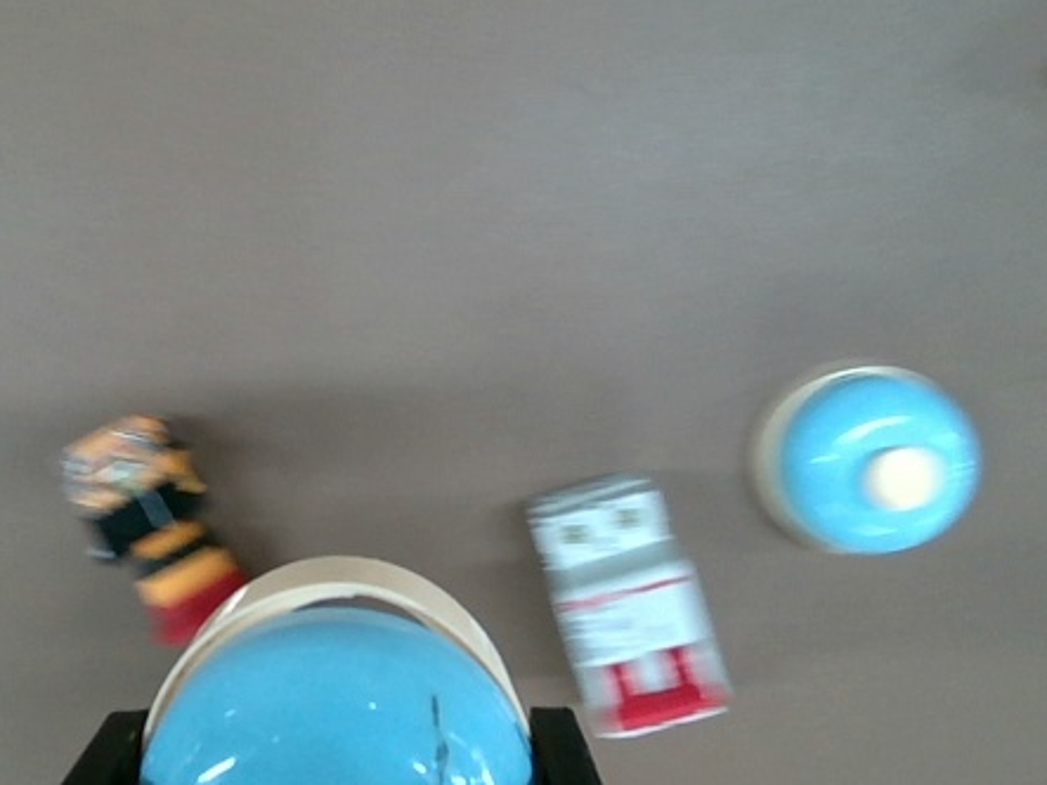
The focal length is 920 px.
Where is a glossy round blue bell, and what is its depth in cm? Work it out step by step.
Location: (863, 457)
Edge pixels: (867, 367), (867, 552)
Size in the image = 552 − 367 = 185 px
True size ≈ 6.0 cm
Depth = focal length × true size / size in the image = 920 × 6.0 / 185 = 29.8 cm
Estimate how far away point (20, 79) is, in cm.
32.2
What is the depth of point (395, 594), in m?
0.141
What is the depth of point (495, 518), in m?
0.329
